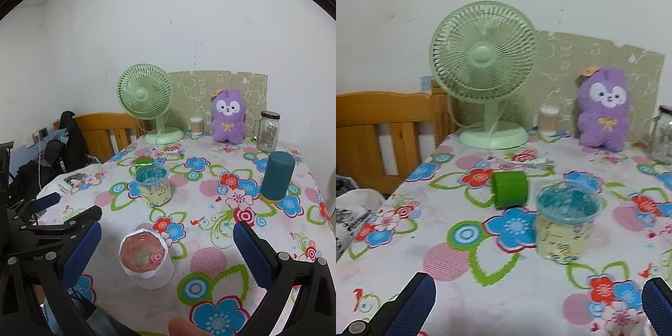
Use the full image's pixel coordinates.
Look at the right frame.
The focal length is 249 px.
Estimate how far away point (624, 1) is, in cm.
46.4
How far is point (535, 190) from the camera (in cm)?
40.8
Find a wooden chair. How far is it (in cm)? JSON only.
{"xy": [373, 132], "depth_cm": 66.5}
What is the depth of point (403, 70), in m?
0.581
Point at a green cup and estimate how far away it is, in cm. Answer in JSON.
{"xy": [510, 189], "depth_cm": 34.0}
